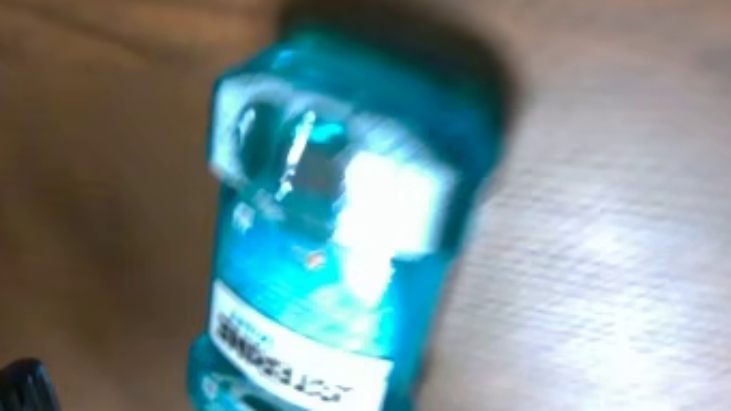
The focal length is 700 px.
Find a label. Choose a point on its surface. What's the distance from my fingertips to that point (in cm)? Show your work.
Where the fingertips would meet: at (386, 404), depth ≈ 9.5 cm
Label: at (320, 377), depth ≈ 19.6 cm
Ahead = object depth - fingertip depth = 19.6 - 9.5 = 10.1 cm
Right of the fingertips ≈ -1.9 cm
Down from the fingertips ≈ 3.0 cm
Straight-line distance = √(ahead² + right² + down²) = √(10.1² + (-1.9)² + 3.0²) = 10.7 cm
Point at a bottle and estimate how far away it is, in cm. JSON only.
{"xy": [354, 133], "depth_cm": 16.7}
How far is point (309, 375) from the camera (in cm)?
19.7
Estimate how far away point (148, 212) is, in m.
0.25
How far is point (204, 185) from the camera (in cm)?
23.6
